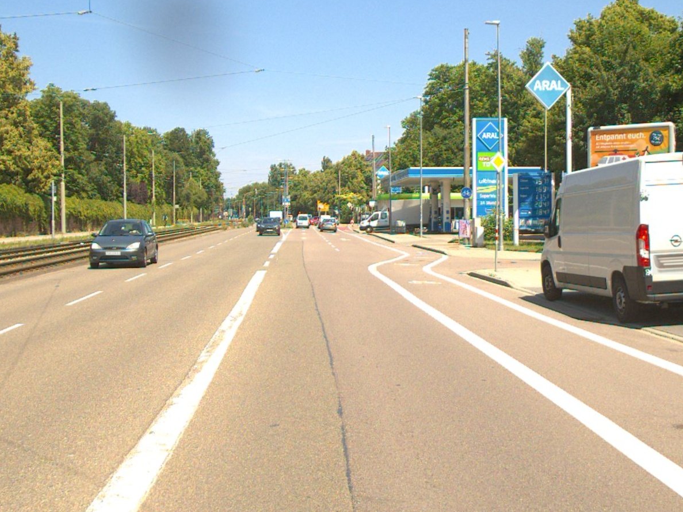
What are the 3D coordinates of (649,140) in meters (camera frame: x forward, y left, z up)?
(40.34, -13.48, 4.82)

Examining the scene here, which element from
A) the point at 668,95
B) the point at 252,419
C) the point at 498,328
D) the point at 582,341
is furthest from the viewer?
the point at 668,95

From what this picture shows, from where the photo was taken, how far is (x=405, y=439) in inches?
256

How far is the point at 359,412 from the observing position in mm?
7303

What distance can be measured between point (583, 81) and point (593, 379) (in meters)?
39.9

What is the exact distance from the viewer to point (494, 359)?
33.3 feet

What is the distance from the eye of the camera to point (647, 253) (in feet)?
45.6

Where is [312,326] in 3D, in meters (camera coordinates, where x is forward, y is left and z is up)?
(13.06, 0.41, -0.94)

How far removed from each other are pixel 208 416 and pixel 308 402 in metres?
0.97

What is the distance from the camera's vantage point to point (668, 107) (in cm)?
4184

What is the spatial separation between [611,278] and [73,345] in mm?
8555

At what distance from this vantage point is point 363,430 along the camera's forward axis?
682 cm

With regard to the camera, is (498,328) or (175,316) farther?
(175,316)

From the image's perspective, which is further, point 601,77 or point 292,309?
point 601,77

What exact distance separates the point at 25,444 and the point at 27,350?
5039mm

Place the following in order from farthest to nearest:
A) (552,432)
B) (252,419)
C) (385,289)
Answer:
(385,289), (252,419), (552,432)

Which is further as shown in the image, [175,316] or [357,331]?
[175,316]

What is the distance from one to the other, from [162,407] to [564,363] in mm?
4474

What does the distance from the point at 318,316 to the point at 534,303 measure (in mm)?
4777

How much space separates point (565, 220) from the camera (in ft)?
57.6

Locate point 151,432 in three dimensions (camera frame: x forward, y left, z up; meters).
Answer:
(6.62, 1.34, -1.19)

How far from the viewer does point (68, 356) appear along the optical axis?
10.5m

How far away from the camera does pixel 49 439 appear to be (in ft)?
21.3
